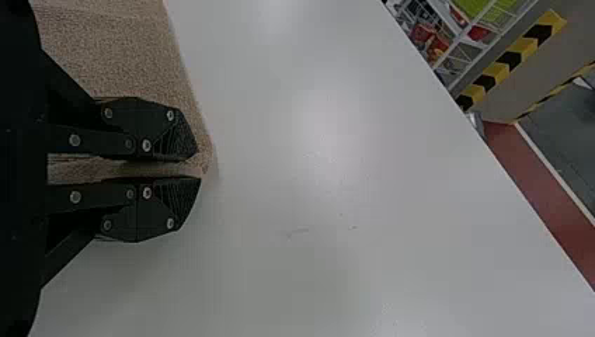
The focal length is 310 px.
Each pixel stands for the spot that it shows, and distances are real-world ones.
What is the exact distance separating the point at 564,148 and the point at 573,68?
43.15 inches

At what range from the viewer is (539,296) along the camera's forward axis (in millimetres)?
278

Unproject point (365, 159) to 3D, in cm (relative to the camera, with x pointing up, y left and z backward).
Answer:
(0.8, -6.1, -29.2)

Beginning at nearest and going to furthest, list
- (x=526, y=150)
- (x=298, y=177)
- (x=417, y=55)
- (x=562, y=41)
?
(x=298, y=177), (x=417, y=55), (x=562, y=41), (x=526, y=150)

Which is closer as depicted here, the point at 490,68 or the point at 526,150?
the point at 490,68

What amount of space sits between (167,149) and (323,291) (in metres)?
0.130

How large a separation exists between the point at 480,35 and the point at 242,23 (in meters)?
2.023

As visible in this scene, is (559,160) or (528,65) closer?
(528,65)

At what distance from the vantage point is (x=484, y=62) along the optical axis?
6.474 ft

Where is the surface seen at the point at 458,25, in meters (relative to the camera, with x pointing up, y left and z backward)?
(0.907, -1.002, -1.941)

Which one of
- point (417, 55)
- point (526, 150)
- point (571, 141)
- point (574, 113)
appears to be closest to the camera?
point (417, 55)

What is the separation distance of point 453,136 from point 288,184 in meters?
0.256

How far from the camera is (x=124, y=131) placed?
138 mm

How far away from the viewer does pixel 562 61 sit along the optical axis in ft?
6.666

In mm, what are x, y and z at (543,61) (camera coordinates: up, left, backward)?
(703, -1601, -2000)

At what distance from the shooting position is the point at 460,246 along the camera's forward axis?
0.275 metres

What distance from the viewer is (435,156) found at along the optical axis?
342 millimetres

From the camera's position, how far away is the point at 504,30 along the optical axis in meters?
1.501

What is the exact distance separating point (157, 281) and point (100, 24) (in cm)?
20.4

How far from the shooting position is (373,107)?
351 mm

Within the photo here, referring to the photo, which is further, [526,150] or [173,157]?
[526,150]

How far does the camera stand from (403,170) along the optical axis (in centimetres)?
30.5

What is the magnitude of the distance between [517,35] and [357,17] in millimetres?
1871
